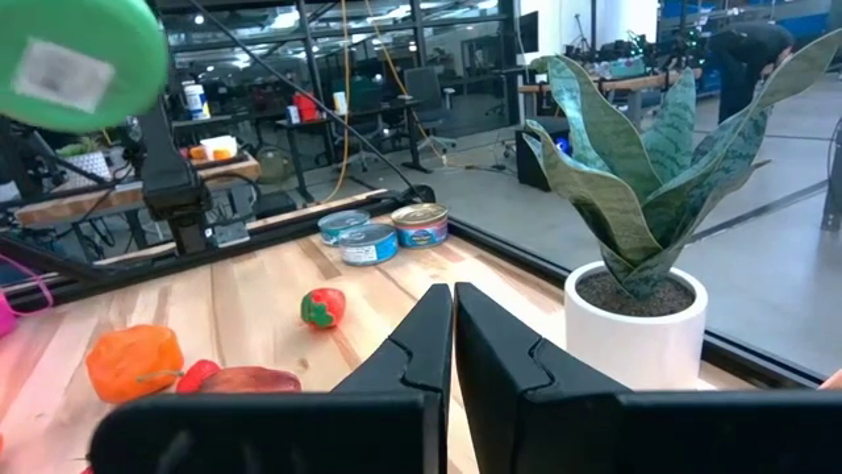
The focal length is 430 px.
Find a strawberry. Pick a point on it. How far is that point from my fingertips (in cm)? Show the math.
Where the fingertips would meet: pixel (461, 307), depth ≈ 10.9 cm
Strawberry: pixel (322, 306), depth ≈ 44.6 cm
Ahead = object depth - fingertip depth = 44.6 - 10.9 = 33.7 cm
Right of the fingertips ≈ -11.1 cm
Down from the fingertips ≈ 5.6 cm
Distance = sqrt(ahead^2 + right^2 + down^2) = sqrt(33.7^2 + (-11.1)^2 + 5.6^2) = 35.9 cm
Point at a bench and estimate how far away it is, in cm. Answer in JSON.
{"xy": [265, 282], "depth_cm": 59.8}
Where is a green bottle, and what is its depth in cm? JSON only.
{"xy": [83, 61], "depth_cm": 15.8}
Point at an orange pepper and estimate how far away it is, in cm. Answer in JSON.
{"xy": [133, 358], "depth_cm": 36.8}
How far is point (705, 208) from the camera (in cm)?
24.1
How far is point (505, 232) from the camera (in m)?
2.98
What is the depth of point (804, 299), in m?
1.80
